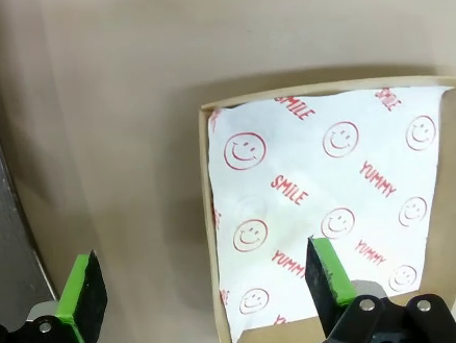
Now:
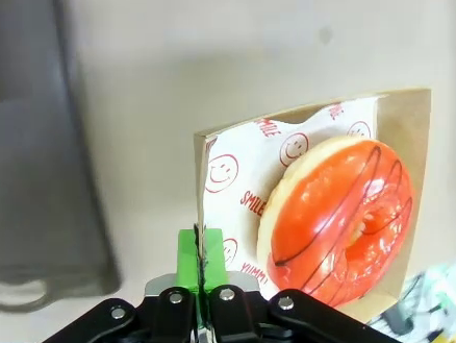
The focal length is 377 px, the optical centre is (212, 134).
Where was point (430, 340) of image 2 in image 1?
out of view
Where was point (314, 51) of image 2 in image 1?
out of view
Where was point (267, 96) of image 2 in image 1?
[408, 25]
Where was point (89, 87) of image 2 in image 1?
[15, 7]
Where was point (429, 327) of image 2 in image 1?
out of view
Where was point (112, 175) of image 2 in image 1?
[75, 201]
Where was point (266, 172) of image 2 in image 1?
moved
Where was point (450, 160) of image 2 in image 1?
out of view
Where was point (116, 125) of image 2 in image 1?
[74, 90]
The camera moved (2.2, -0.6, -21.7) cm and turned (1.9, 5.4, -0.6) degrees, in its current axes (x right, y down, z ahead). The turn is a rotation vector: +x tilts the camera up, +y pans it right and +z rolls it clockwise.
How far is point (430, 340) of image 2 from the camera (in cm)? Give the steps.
Same point in image 1: out of view, so can't triangulate
Depth by eye ≈ 75.9 cm
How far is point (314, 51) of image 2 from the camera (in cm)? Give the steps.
Same point in image 1: out of view, so can't triangulate
Depth by eye ≈ 37.7 cm
